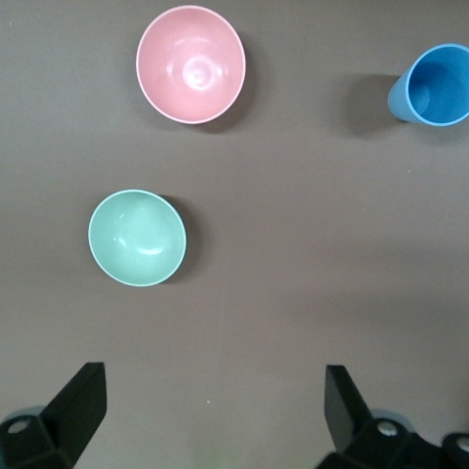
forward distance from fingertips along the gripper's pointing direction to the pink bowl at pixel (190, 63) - 37 centimeters
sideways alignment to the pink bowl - left by 6 centimeters
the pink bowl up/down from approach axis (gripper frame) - up by 25 centimeters
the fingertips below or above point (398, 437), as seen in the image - above
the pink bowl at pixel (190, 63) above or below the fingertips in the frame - above
